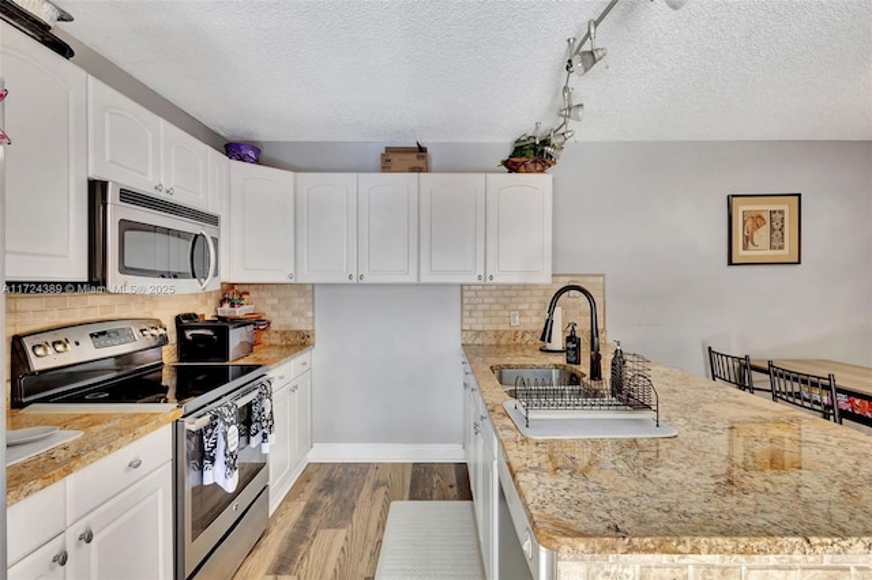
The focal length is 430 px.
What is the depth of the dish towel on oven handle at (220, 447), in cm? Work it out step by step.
Edge pixels: (227, 402), (227, 493)
Physical size: about 38.4 cm
Size in the image = 493 - 402 = 91 px
Distance from the camera = focal length * physical size / size in the image = 430 * 38.4 / 91 = 181.5 cm
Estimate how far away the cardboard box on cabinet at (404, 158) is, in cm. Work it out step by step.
Edge pixels: (379, 158), (428, 158)
Physical size: about 35.4 cm
Size in the image = 428 - 379 = 49 px
Distance from the camera = focal length * physical size / size in the image = 430 * 35.4 / 49 = 310.7 cm
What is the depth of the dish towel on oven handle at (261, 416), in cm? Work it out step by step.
Edge pixels: (267, 379), (264, 454)
Physical size: about 39.2 cm
Size in the image = sqrt((267 - 264)^2 + (454 - 379)^2) = 75 px
Distance from the camera = focal length * physical size / size in the image = 430 * 39.2 / 75 = 224.7 cm
